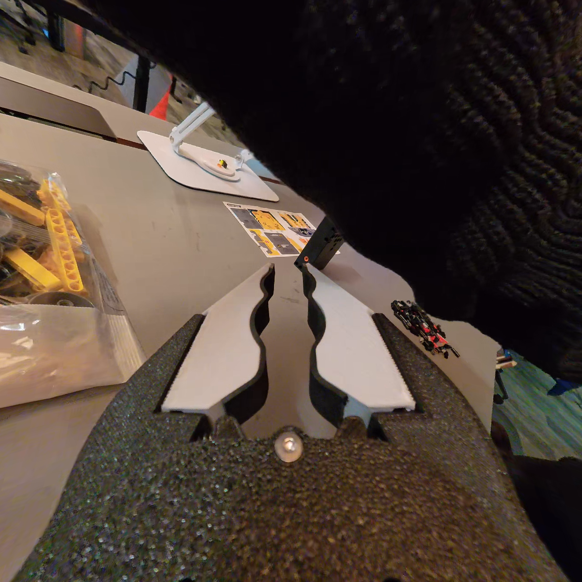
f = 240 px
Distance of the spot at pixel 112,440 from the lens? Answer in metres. 0.056 metres, roughly.
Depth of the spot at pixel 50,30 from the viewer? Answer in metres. Its depth is about 2.503 metres.
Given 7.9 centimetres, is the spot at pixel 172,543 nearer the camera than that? yes
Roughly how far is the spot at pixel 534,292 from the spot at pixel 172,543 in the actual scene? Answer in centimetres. roughly 12.3 centimetres
